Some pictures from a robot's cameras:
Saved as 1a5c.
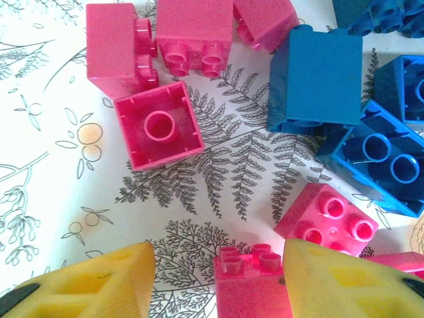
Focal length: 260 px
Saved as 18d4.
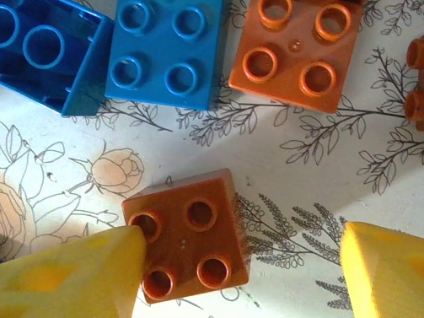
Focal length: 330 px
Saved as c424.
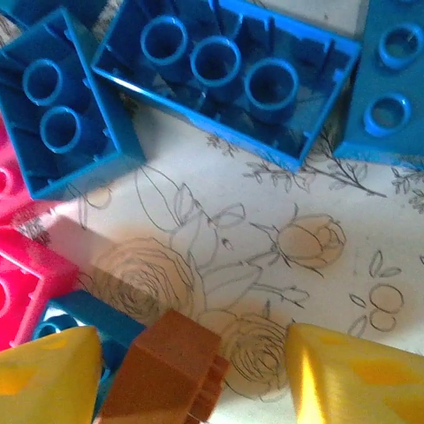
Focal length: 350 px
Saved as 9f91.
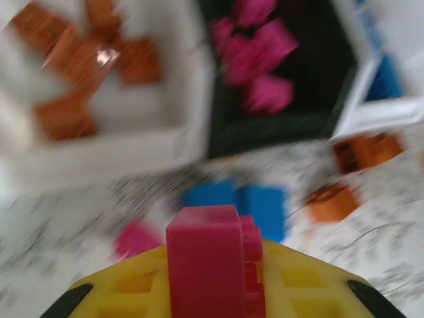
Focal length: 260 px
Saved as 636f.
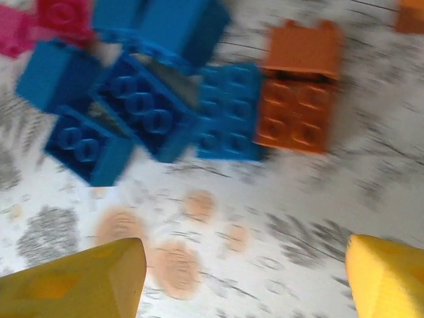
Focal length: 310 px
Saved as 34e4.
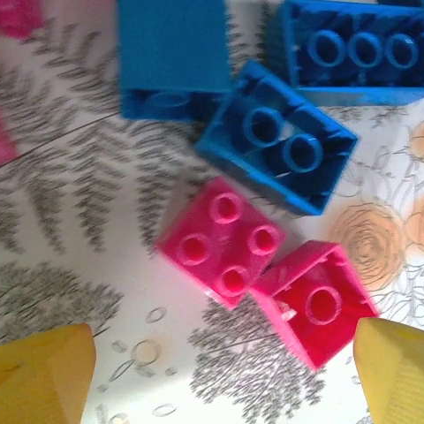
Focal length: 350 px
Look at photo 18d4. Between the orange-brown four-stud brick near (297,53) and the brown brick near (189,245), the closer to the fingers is the brown brick.
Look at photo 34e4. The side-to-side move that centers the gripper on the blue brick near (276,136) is 1.8 centimetres to the right.
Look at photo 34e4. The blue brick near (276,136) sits 11.4 centimetres from the camera.
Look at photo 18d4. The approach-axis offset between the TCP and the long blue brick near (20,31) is 3.0 centimetres.
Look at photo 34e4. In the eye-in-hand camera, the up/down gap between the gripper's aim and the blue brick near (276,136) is 4.5 centimetres up.
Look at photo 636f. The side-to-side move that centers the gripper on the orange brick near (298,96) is 2.5 centimetres to the right.
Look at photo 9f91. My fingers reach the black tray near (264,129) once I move 3.4 centimetres to the right, 0.9 centimetres up and 10.9 centimetres forward.
